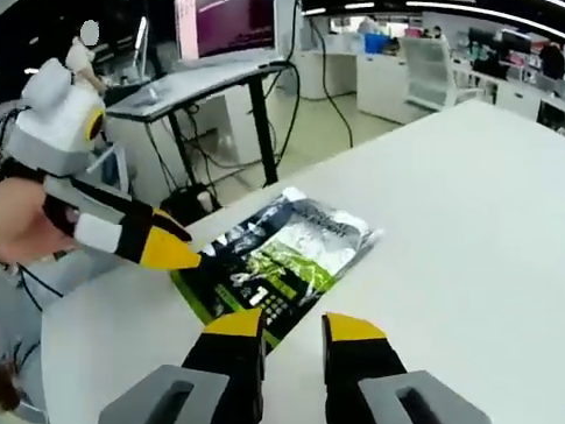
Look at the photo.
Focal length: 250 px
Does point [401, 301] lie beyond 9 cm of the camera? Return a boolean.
True
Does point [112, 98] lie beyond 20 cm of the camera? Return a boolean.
True
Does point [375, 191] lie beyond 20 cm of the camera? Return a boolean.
True
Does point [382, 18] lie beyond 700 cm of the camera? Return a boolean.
False
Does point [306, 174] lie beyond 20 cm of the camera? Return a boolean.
True
